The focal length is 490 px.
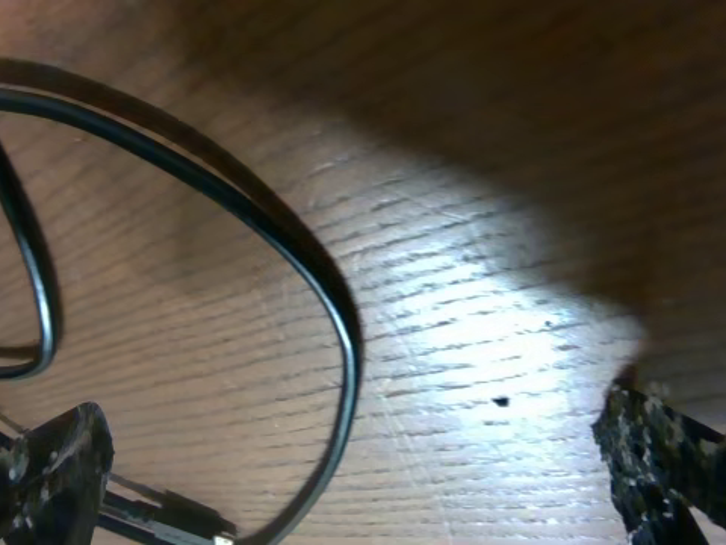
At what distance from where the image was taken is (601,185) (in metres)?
0.078

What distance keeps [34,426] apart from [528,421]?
6.24 inches

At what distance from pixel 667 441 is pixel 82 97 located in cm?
12.3

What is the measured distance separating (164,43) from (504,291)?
77mm

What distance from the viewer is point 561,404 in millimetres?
99

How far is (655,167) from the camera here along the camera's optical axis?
7.5 cm

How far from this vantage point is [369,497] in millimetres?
129

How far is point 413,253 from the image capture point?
0.305 ft

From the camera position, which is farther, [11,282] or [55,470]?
[11,282]

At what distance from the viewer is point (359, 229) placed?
0.307 ft

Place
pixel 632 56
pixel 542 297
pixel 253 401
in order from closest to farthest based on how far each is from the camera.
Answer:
pixel 632 56, pixel 542 297, pixel 253 401

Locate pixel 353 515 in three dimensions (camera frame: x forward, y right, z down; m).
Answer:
(0.135, -0.003, 0.067)

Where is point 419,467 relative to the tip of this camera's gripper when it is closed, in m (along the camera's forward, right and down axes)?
(0.024, 0.018, 0.012)

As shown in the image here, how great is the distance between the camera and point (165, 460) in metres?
0.148

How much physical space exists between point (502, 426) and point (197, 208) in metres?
0.079

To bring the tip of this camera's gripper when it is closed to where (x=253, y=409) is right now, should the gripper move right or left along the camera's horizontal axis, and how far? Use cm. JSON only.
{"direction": "left", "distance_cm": 2.4}

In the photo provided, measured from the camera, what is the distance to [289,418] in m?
0.123

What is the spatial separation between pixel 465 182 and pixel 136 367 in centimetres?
10.1

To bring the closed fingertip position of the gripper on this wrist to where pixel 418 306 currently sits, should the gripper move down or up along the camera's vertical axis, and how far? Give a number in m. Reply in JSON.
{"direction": "up", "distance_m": 0.028}

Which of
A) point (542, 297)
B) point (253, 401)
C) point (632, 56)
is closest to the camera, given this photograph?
point (632, 56)

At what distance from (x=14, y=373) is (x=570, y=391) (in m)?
0.156

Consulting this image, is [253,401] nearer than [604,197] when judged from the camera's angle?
No

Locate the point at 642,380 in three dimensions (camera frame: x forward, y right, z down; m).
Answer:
(0.092, 0.051, 0.020)

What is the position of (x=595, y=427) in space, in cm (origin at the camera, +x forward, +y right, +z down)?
(9.9, 4.6, 3.1)

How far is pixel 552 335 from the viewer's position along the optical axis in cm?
9.3

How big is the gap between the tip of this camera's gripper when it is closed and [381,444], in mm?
26

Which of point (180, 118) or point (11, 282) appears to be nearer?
point (180, 118)
